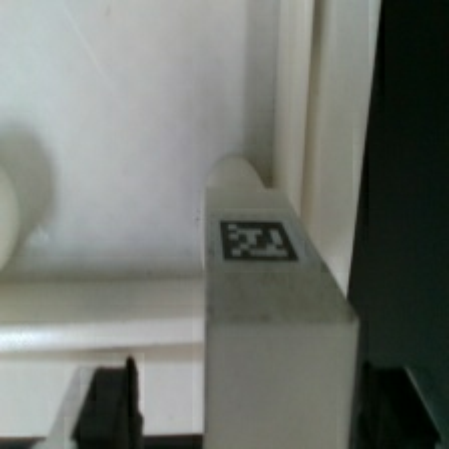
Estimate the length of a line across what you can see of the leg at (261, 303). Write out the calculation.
Actual size: about 3.2 cm
Edges: (205, 303), (347, 303)
Size in the image = 347 - 205 = 142 px
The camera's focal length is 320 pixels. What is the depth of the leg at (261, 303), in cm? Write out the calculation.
Distance = focal length * actual size / size in the image = 320 * 3.2 / 142 = 7.2 cm
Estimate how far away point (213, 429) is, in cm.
6.7
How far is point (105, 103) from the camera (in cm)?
14.3
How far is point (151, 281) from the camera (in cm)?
15.8
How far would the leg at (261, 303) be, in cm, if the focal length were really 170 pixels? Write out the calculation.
Distance = focal length * actual size / size in the image = 170 * 3.2 / 142 = 3.8 cm
